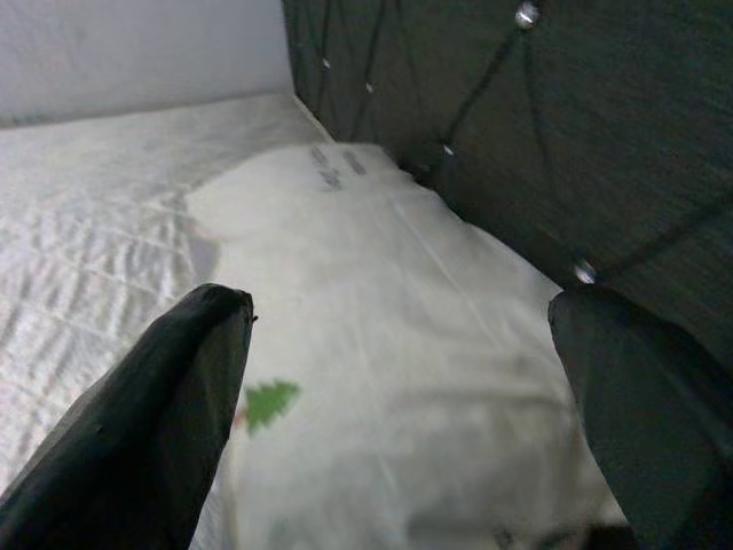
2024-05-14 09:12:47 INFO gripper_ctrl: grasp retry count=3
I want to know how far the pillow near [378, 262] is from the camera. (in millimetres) Approximately 398 mm
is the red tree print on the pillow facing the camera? The tree print in view is green, not red.
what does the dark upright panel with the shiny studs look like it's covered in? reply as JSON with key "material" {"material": "fabric"}
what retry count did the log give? The log gives a grasp retry count of 3.
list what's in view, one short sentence A white pillow, a pale quilted mattress, a dark studded headboard, a plain pale wall and two dark gripper fingers.
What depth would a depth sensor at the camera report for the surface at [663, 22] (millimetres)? Approximately 274 mm
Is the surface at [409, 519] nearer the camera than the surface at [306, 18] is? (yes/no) Yes
